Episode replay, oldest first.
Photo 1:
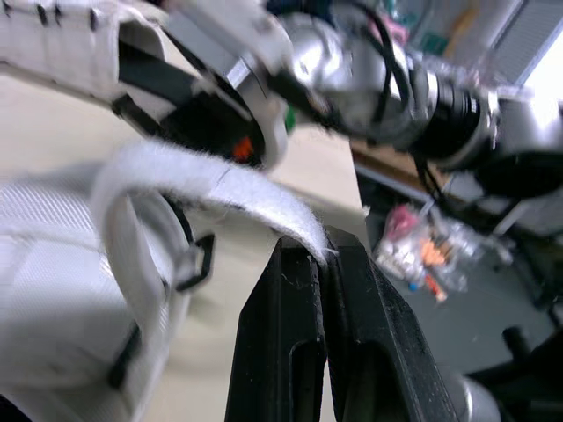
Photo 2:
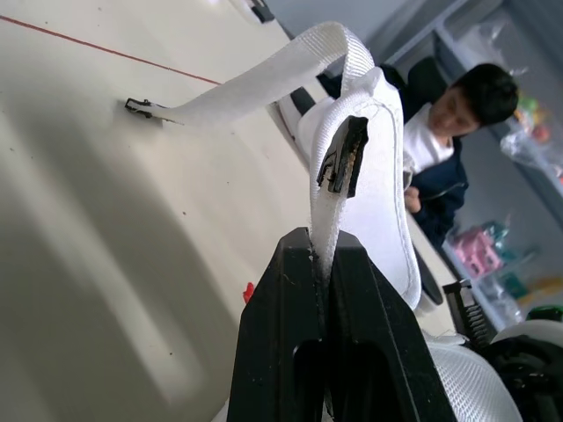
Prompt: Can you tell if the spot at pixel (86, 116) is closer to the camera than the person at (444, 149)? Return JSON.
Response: {"estimate": true}

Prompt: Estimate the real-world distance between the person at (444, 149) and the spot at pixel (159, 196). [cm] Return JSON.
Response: {"estimate_cm": 119.2}

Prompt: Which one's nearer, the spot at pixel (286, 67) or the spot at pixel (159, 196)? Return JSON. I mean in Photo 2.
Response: {"estimate": "spot at pixel (286, 67)"}

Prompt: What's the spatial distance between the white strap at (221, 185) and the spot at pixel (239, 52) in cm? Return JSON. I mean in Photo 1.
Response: {"estimate_cm": 9.0}

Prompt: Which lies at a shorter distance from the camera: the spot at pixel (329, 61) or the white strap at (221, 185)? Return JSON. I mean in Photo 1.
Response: {"estimate": "white strap at (221, 185)"}

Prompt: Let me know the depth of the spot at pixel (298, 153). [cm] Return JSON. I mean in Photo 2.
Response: {"estimate_cm": 33.0}

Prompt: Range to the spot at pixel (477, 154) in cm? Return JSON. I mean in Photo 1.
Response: {"estimate_cm": 25.6}

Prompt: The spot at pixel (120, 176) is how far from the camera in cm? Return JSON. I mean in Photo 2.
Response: {"estimate_cm": 13.6}

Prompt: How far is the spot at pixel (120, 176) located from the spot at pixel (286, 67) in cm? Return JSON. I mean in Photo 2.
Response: {"estimate_cm": 7.6}

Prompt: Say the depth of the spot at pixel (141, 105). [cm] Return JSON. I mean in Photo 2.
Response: {"estimate_cm": 16.6}

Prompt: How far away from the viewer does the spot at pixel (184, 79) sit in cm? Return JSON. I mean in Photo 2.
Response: {"estimate_cm": 22.9}

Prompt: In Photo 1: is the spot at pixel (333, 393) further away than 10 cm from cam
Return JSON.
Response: {"estimate": false}

